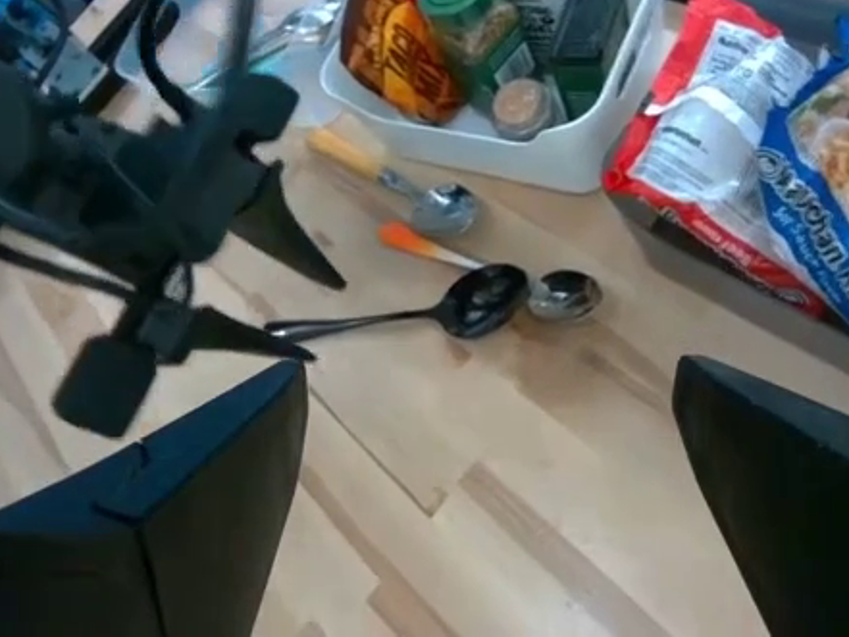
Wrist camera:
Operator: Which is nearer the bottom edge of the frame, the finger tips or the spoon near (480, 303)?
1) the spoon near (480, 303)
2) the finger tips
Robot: 2
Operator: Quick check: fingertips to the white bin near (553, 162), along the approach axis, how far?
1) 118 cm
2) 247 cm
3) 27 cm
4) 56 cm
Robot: 3
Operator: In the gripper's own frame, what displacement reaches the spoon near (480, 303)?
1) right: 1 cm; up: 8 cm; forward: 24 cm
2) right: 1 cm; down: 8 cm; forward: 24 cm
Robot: 2
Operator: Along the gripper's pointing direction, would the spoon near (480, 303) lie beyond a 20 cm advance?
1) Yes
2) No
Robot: 1
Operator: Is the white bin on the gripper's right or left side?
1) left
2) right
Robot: 2
